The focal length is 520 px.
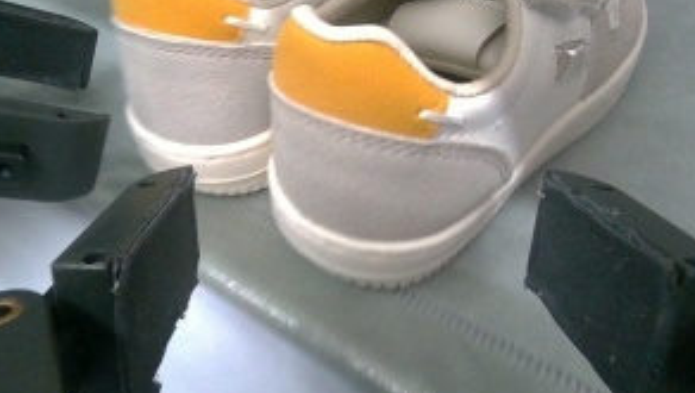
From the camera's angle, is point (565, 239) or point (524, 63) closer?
point (565, 239)

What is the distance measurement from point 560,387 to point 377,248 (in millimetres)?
52

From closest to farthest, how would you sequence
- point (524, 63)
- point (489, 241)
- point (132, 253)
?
point (132, 253)
point (524, 63)
point (489, 241)

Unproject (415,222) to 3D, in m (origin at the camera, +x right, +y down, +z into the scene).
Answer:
(0.016, 0.006, 0.124)

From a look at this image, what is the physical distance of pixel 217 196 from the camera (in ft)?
0.539

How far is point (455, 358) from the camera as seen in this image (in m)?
0.128

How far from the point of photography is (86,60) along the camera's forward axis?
17.8 centimetres

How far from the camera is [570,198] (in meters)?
0.087

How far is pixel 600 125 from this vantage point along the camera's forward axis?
0.571ft

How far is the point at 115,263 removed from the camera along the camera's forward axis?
0.065 meters

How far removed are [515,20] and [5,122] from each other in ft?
0.384

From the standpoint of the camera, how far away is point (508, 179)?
0.445ft

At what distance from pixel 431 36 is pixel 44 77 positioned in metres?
0.135

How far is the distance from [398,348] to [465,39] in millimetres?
78

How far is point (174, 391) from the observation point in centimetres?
12.9

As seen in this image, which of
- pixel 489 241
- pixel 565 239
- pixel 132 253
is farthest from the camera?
pixel 489 241

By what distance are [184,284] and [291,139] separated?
0.045m

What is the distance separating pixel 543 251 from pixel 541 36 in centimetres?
5.7

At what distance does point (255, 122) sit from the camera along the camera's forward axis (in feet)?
0.482

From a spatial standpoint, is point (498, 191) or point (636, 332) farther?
point (498, 191)

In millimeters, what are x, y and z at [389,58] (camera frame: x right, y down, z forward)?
(8, -27, 103)

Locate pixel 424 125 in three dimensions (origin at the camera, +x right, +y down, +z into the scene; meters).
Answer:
(0.016, -0.015, 0.107)

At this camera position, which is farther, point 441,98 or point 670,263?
point 441,98
